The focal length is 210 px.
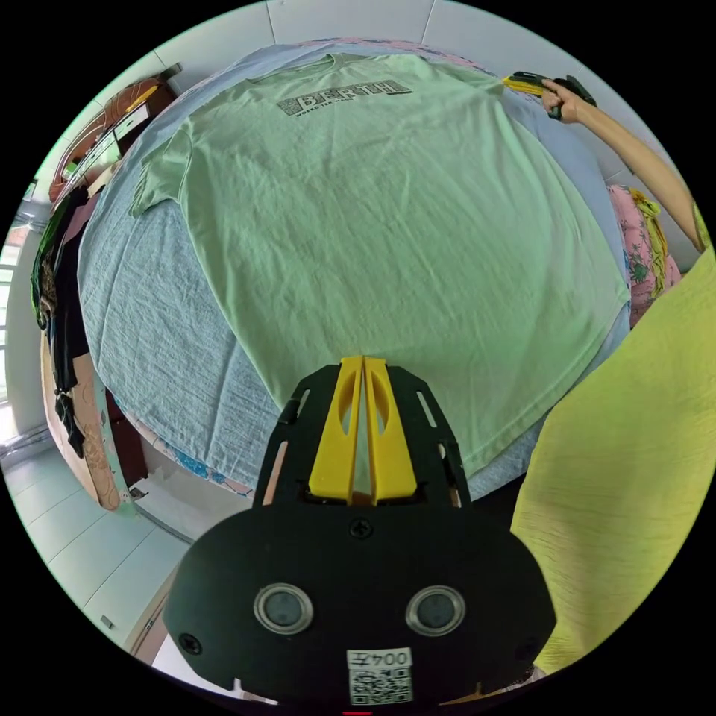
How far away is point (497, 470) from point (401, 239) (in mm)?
429

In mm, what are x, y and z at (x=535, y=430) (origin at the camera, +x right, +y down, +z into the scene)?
(339, 131, 317)

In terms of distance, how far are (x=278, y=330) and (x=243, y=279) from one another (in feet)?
0.33

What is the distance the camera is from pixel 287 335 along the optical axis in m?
0.28

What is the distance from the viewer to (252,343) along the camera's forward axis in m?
0.28

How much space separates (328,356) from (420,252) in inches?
7.77

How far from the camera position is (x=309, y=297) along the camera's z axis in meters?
0.27

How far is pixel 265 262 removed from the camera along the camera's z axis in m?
0.27

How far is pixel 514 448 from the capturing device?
0.32 meters

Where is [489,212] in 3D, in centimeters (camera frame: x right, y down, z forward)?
(21.9, -26.0, 26.8)

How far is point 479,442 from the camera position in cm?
30.3

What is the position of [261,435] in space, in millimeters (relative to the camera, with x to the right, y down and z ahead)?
(-157, 110, 294)

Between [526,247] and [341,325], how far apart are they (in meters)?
0.36

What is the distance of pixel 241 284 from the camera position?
0.27 meters

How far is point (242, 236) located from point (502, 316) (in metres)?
0.43

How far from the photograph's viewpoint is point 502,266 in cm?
27.6

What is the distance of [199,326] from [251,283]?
4.53 inches

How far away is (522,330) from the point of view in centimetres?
28.8
